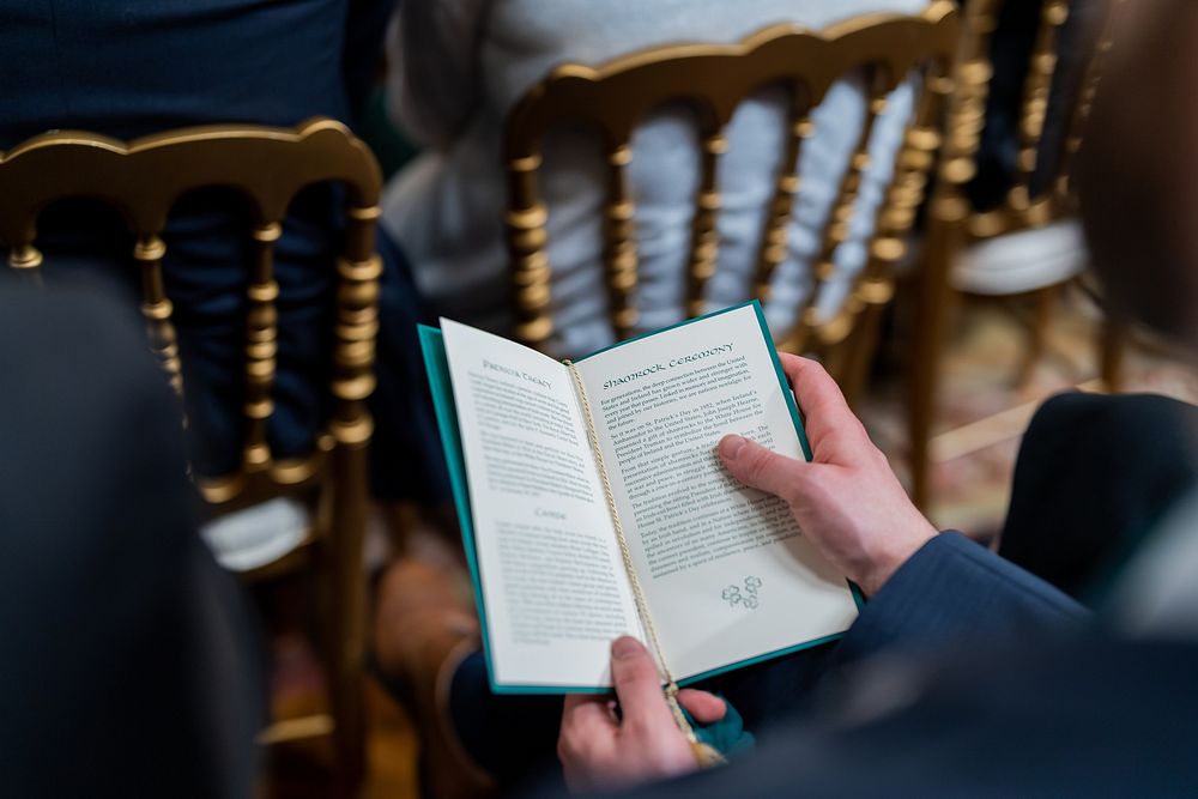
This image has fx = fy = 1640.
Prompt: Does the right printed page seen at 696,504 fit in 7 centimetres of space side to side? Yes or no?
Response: no

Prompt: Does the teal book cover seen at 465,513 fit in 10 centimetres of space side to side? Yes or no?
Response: no

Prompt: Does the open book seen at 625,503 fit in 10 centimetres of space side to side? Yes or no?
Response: no

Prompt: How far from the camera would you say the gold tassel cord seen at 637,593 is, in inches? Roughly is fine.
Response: The gold tassel cord seen at 637,593 sits about 32 inches away.

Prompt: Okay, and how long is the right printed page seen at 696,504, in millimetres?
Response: 169 millimetres end to end.

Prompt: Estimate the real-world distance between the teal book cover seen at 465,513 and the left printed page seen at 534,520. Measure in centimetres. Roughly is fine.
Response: My estimate is 4 centimetres.

